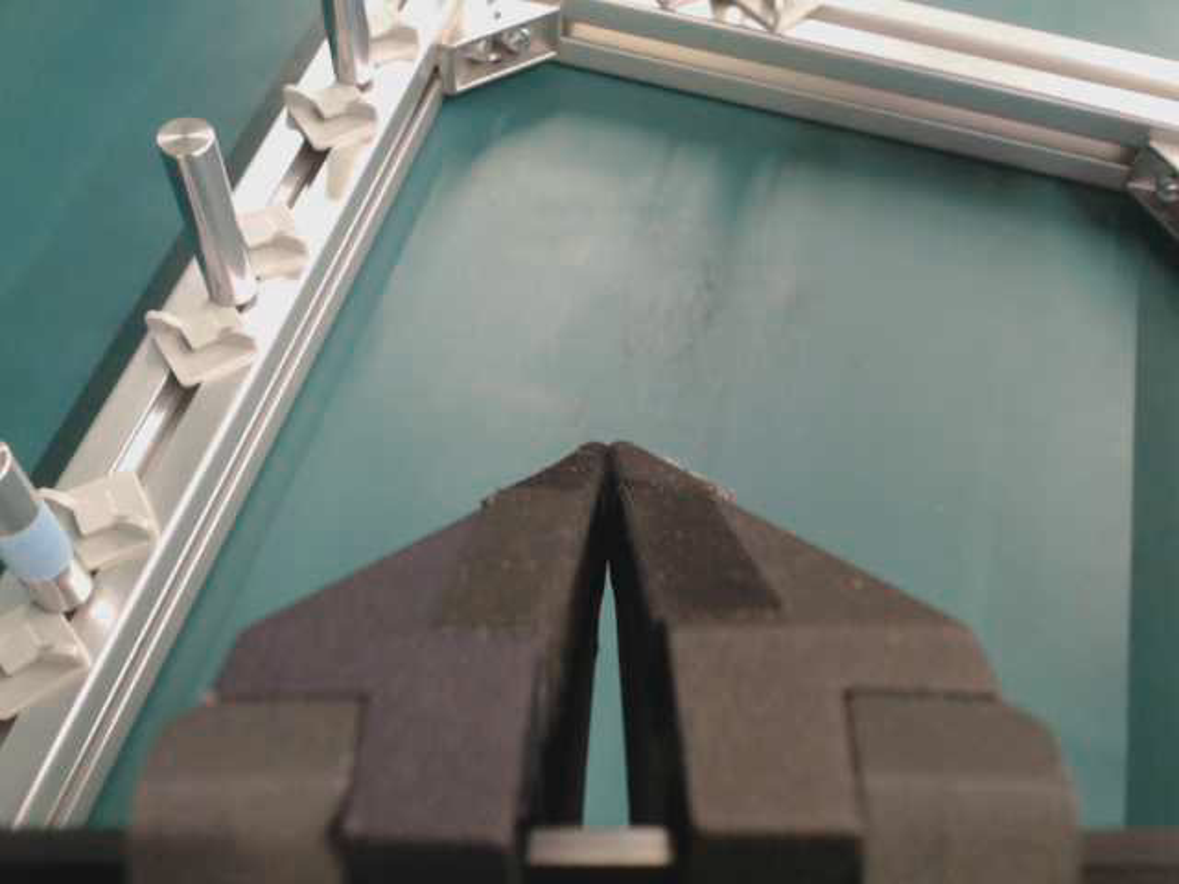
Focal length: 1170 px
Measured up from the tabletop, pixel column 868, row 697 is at 0.194 m.
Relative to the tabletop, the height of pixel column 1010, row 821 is 0.198 m.
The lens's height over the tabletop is 0.255 m.
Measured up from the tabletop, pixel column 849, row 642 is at 0.191 m.
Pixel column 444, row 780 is 0.195 m above the tabletop.
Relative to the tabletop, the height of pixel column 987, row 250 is 0.000 m.
